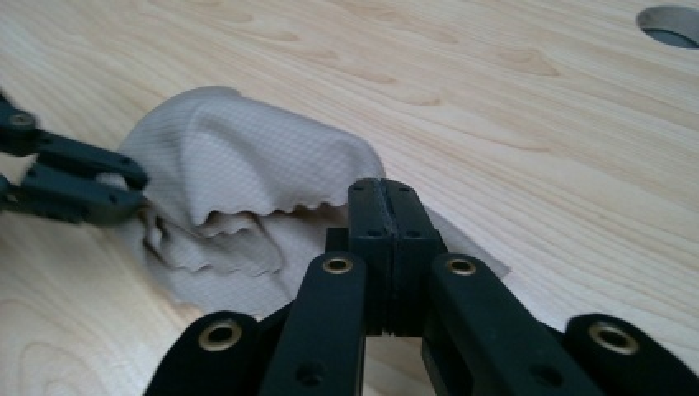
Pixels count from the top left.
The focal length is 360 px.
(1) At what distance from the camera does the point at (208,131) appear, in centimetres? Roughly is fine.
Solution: about 15 cm
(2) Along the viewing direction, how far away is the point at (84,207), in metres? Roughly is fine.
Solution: about 0.14 m
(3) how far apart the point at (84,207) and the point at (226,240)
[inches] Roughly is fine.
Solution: about 2 in
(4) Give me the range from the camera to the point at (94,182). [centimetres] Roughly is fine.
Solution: about 14 cm
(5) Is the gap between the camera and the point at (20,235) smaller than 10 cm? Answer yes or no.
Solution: no
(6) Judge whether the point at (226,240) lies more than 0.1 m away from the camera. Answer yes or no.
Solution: yes
